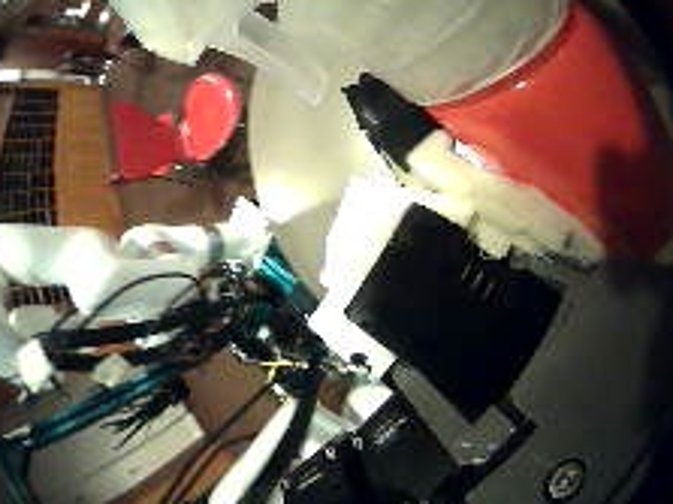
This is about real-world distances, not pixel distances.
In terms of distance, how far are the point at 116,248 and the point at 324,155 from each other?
37.7 cm

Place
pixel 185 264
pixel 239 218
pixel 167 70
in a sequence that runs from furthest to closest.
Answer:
pixel 167 70 → pixel 239 218 → pixel 185 264

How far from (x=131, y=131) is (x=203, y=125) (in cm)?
36.7

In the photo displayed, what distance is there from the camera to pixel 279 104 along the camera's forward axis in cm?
41.6

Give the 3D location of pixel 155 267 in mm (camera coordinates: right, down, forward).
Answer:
(-249, 21, 257)

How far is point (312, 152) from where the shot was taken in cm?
41.0

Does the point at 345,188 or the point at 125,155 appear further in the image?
the point at 125,155

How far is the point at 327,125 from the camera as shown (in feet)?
1.288

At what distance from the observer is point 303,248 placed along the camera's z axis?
0.451m

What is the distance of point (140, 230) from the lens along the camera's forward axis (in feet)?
1.007

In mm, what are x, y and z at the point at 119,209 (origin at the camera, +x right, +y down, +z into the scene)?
(-2661, -554, 2030)

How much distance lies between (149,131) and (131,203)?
1.777 m

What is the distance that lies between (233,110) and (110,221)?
248.0 centimetres

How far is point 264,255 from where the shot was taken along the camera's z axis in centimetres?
58.7

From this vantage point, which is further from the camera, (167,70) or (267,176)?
(167,70)

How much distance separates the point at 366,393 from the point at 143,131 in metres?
1.321

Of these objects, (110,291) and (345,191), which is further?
(345,191)

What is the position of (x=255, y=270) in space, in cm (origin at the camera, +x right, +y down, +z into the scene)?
(-22.3, 5.1, 60.8)

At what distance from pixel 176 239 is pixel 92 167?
10.371ft

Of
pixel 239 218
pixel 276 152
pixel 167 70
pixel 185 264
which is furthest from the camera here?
pixel 167 70

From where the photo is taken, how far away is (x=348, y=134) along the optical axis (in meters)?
0.383

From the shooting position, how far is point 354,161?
388 millimetres

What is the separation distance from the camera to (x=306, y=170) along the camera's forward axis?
1.381 feet
